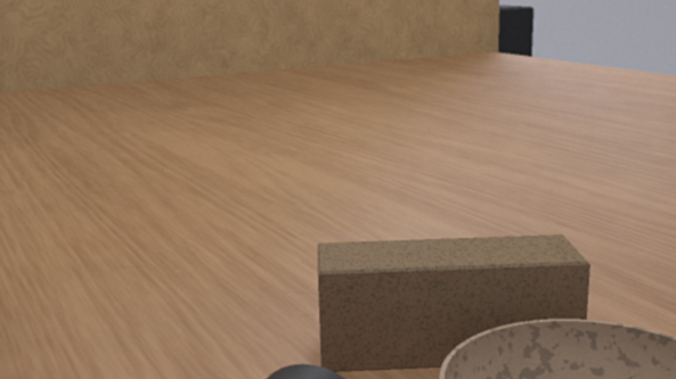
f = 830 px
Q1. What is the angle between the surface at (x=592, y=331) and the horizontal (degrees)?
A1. 81

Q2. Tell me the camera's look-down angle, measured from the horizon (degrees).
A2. 15

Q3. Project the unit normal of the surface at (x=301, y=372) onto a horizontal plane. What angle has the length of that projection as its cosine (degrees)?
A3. 86

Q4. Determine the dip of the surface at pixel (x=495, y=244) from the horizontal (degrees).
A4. 0

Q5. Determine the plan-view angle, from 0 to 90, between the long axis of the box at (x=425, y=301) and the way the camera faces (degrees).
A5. 89

